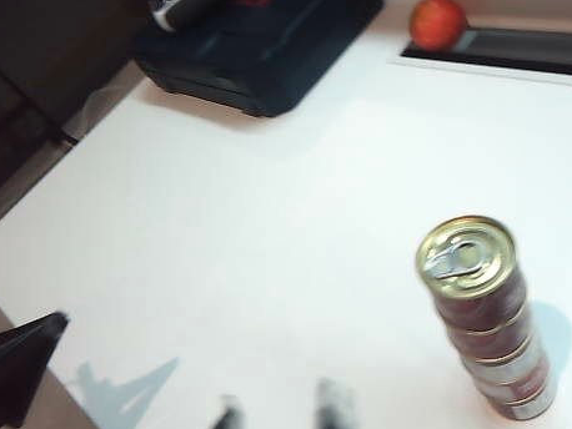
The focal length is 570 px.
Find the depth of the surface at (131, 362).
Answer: 637 millimetres
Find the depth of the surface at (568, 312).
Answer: 428 millimetres
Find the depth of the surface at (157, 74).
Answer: 967 millimetres
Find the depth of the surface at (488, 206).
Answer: 525 millimetres
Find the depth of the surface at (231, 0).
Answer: 895 millimetres
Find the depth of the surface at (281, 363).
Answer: 536 millimetres
